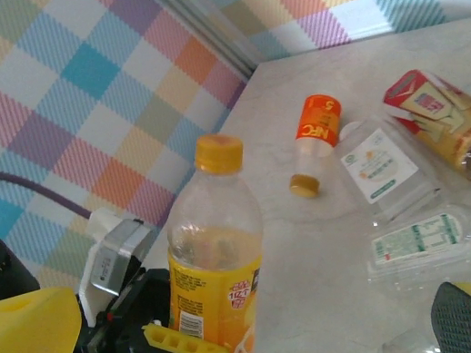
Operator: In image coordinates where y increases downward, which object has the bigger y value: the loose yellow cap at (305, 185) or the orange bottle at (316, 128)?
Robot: The loose yellow cap
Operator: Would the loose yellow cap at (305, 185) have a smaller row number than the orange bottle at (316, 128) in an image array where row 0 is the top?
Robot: No
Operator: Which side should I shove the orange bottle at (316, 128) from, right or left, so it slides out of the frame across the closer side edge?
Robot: Left
